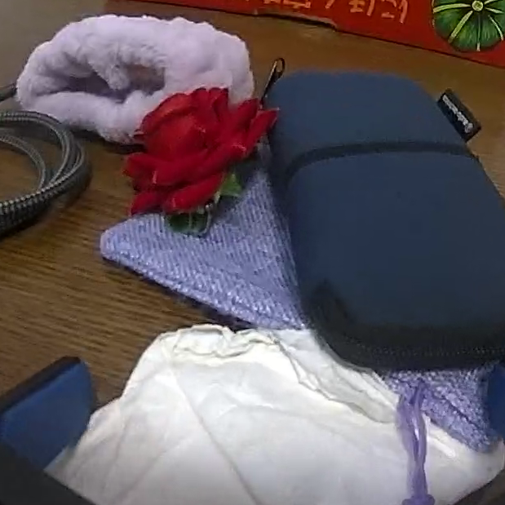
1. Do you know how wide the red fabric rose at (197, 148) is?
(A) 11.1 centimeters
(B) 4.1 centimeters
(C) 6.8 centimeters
B
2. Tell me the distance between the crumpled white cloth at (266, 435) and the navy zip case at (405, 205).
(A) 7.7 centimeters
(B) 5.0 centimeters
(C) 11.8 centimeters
A
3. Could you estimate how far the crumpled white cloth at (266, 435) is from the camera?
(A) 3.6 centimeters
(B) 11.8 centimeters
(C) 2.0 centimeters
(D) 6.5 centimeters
B
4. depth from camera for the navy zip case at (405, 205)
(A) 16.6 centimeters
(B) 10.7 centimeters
A
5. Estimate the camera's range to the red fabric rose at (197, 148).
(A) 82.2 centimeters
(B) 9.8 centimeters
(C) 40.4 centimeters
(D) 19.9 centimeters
D
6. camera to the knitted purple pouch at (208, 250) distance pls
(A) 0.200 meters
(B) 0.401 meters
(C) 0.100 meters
A
